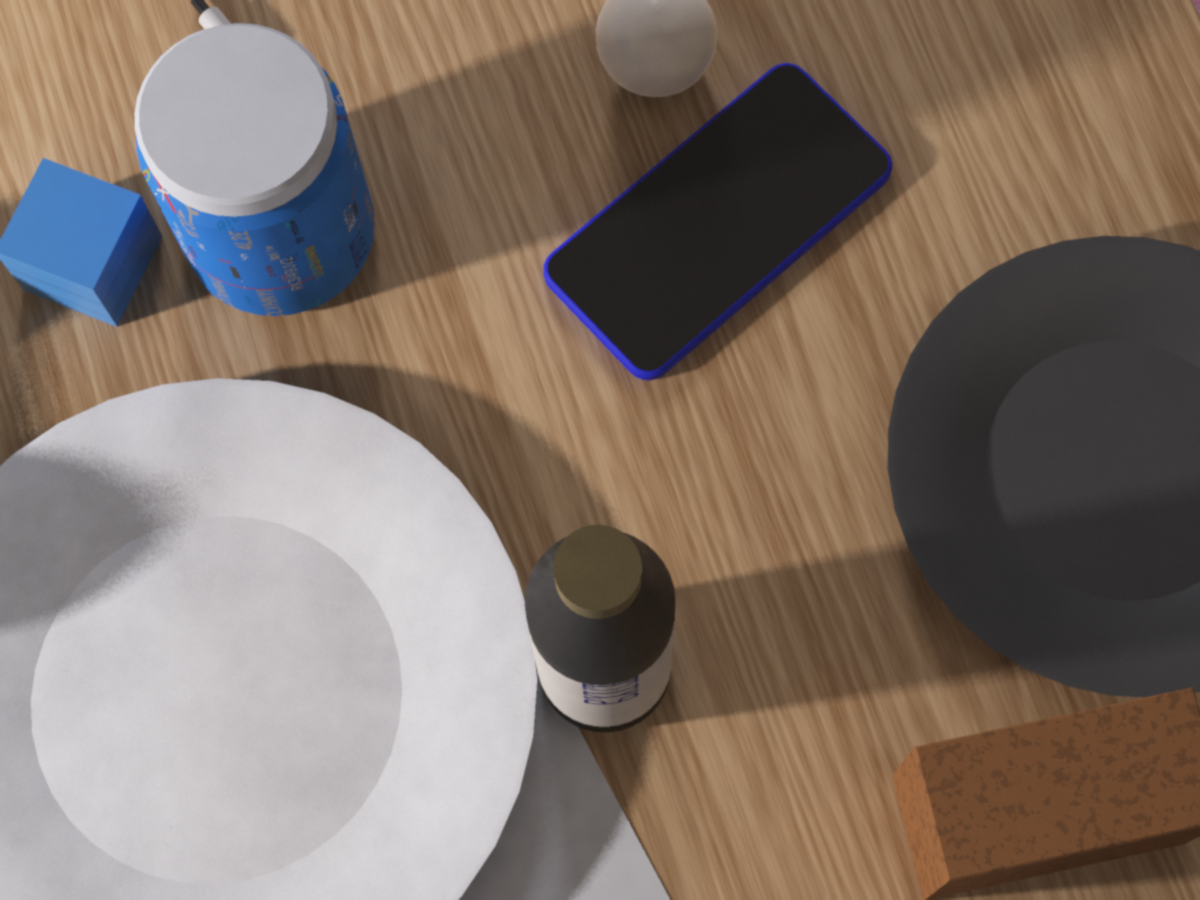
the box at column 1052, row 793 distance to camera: 32.8 inches
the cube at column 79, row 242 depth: 36.9 inches
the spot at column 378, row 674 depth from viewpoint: 36.4 inches
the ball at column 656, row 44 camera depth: 37.6 inches
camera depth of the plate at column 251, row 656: 36.5 inches
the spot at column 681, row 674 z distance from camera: 36.5 inches
